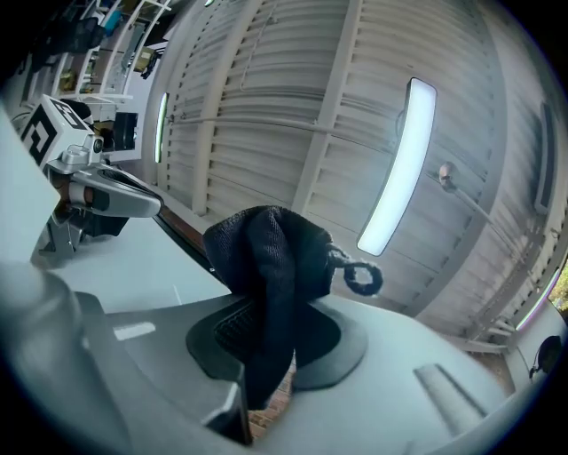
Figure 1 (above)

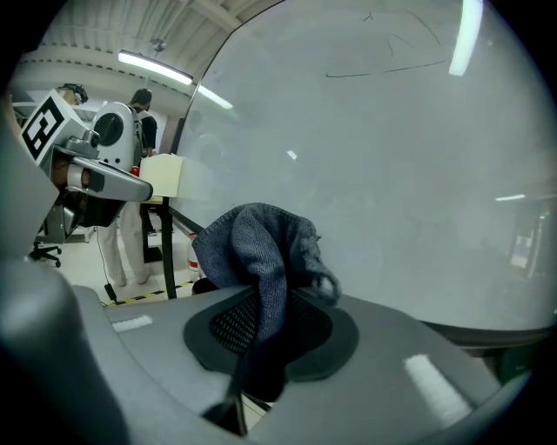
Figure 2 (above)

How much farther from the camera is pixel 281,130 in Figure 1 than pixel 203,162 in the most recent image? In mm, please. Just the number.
856
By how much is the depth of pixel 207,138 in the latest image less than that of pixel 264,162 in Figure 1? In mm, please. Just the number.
1019
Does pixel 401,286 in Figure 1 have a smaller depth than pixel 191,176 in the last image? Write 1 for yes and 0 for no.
0
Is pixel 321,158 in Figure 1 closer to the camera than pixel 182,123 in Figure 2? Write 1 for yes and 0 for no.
0
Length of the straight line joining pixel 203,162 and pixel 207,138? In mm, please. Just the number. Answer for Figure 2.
53
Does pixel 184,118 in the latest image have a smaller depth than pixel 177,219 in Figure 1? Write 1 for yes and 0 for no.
1
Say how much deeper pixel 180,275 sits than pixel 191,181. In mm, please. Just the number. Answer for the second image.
781
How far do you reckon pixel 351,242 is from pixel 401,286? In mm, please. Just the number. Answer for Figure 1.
747
